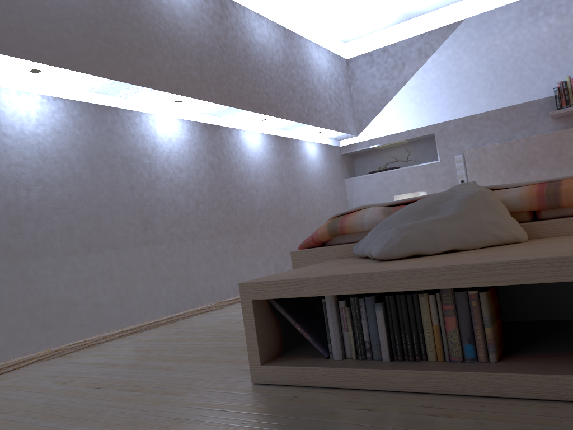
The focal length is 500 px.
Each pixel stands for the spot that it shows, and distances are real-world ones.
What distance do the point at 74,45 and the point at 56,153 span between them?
1.80 ft

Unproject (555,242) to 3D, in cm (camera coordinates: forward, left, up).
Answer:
(139, -75, -8)

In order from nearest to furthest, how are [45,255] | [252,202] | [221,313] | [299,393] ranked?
[299,393], [45,255], [221,313], [252,202]

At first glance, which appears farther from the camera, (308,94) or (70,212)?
(308,94)

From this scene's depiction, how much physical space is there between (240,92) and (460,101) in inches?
89.0

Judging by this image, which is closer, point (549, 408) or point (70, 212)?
point (549, 408)

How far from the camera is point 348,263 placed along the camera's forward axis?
1.67m

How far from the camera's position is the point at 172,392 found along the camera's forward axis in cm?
153

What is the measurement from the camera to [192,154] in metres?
3.40

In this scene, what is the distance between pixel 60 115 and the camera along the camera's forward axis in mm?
2596

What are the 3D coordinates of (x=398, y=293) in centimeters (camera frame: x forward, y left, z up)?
(135, -30, -21)

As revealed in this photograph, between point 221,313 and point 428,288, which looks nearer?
point 428,288

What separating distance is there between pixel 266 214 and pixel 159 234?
3.84 ft

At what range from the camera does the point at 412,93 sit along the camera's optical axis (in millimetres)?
4917

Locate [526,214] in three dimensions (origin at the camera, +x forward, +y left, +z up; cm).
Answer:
(178, -86, 0)

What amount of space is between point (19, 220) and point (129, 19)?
1269mm

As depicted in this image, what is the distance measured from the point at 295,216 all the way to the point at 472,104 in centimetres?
196

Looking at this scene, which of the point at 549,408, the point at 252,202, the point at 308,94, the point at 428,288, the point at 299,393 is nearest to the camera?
the point at 549,408

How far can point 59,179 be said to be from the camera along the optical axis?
100 inches

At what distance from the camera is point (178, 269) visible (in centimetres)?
314

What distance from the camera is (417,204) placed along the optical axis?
1.75 metres

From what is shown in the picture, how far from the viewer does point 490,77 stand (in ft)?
14.8

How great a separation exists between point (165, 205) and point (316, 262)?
1.38 meters
